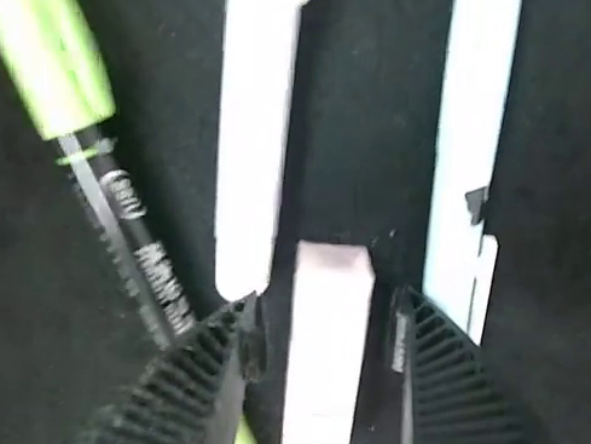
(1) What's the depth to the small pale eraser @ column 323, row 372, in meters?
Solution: roughly 0.122 meters
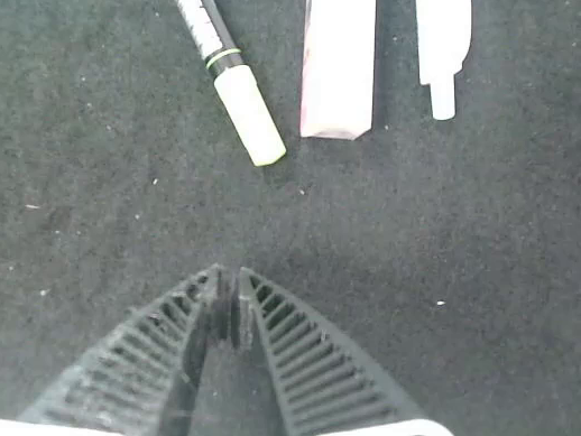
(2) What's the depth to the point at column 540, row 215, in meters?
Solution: roughly 0.143 meters
